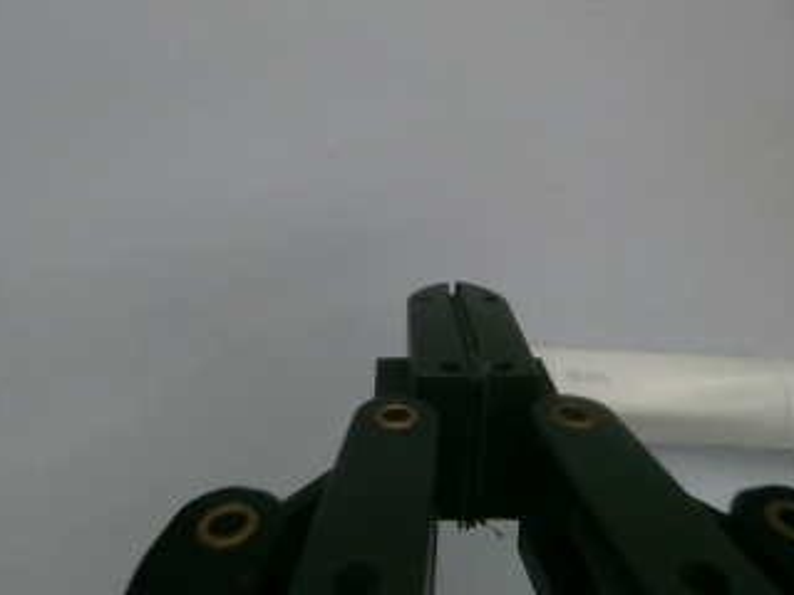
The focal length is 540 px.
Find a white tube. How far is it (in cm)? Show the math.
Pixel: (688, 400)
Endpoints: (695, 442), (698, 356)
Size in pixels = √((698 − 695)² + (442 − 356)²) = 86 px
Physical size ≈ 2.3 cm
Depth = focal length × physical size / size in pixels = 540 × 2.3 / 86 = 14.4 cm
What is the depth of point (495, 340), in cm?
8.7
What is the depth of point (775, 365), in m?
0.144
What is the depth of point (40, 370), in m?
0.147
